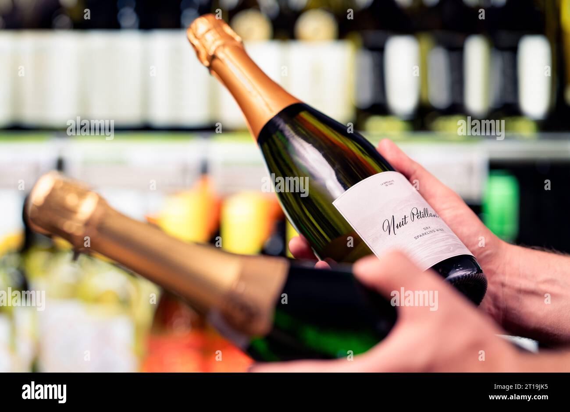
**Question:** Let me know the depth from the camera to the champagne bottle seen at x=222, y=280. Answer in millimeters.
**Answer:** 497 mm

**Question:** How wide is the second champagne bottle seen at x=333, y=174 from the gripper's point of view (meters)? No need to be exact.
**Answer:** 0.09 m

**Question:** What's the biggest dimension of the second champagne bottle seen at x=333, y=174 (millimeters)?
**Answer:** 310 mm

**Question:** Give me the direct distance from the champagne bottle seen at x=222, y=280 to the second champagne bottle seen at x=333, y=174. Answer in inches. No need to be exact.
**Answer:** 8 in

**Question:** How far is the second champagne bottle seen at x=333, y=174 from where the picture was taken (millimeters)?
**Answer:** 684 mm

